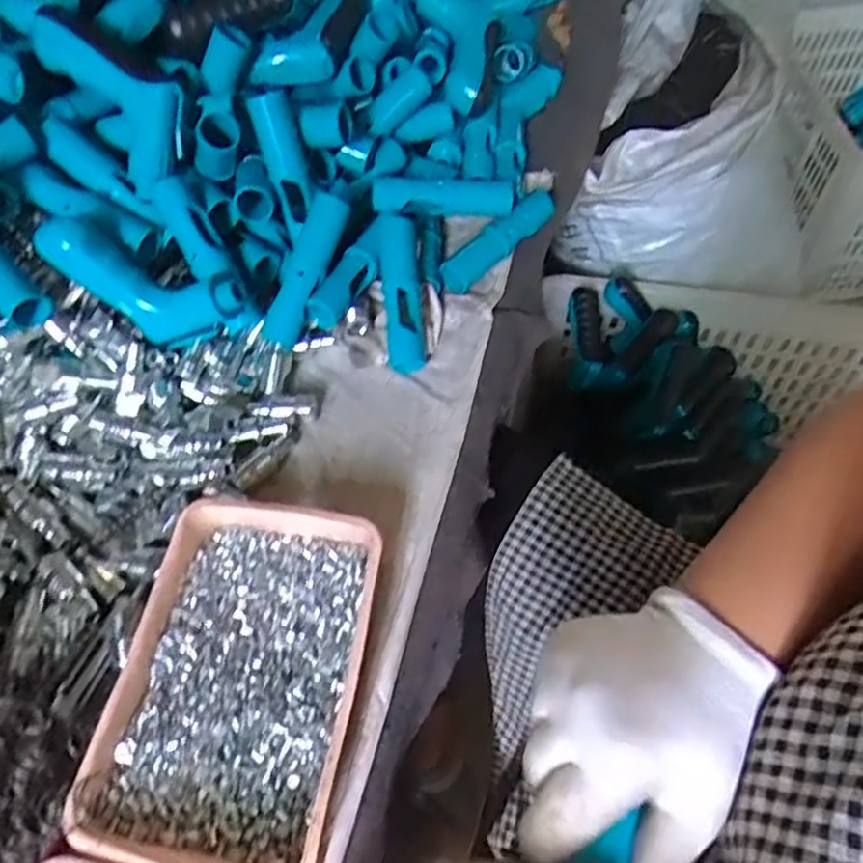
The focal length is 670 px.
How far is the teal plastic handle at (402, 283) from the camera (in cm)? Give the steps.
Opposite edges: (393, 212), (410, 374)
Actual size ≈ 13.1 cm
Size in the image = √((410 − 393)² + (374 − 212)²) = 163 px
Distance from the camera = focal length × actual size / size in the image = 670 × 13.1 / 163 = 53.8 cm
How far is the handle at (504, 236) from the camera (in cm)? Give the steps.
Opposite edges: (443, 287), (551, 194)
Actual size ≈ 12.3 cm
Size in the image = √((551 − 443)² + (287 − 194)²) = 143 px
Distance from the camera = focal length × actual size / size in the image = 670 × 12.3 / 143 = 57.6 cm
